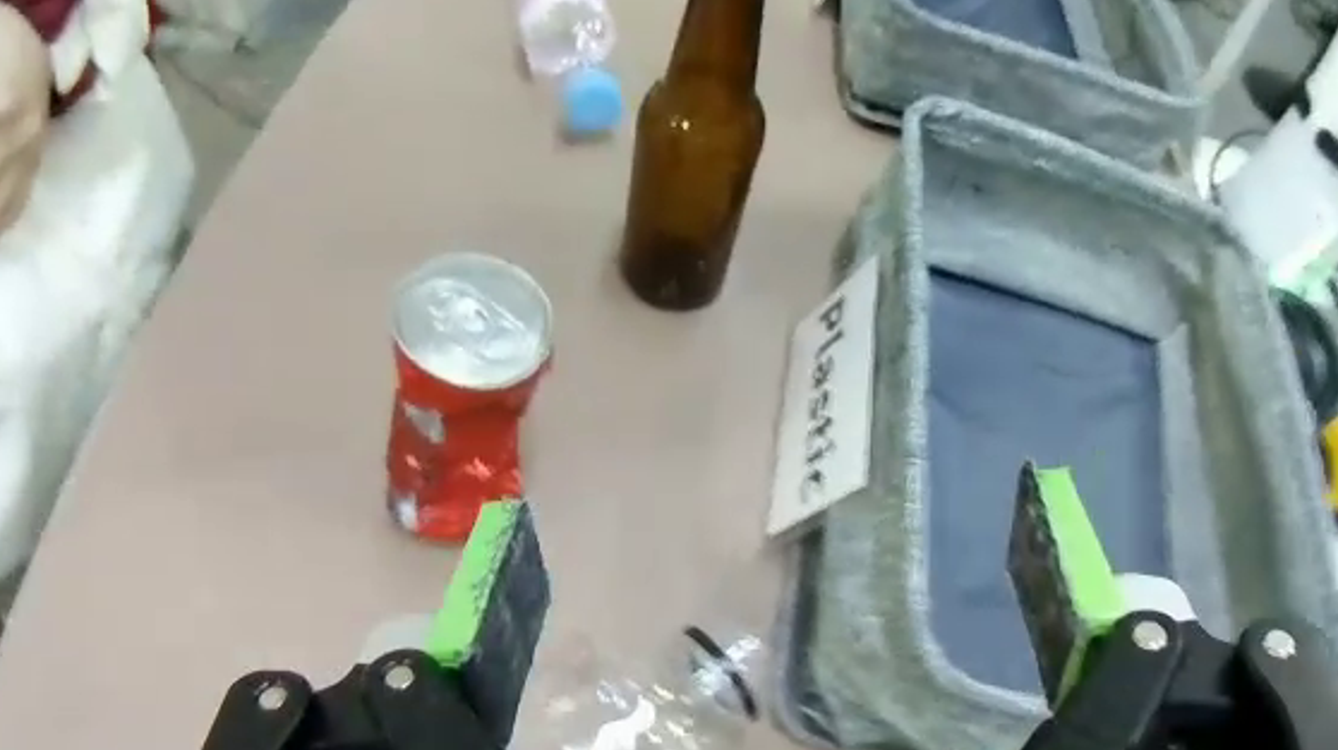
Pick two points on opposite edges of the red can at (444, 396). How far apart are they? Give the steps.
Real size ≈ 4.3 cm
Opposite edges: (396, 395), (527, 400)
Apparent size = √((527 - 396)² + (400 - 395)²) = 131 px
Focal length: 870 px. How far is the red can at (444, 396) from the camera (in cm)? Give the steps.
Distance from the camera = focal length · real size / apparent size = 870 · 4.3 / 131 = 28.6 cm
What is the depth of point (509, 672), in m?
0.114
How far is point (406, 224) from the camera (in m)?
0.446
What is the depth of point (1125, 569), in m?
0.347
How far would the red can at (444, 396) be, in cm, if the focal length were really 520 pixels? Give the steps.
Distance from the camera = focal length · real size / apparent size = 520 · 4.3 / 131 = 17.1 cm
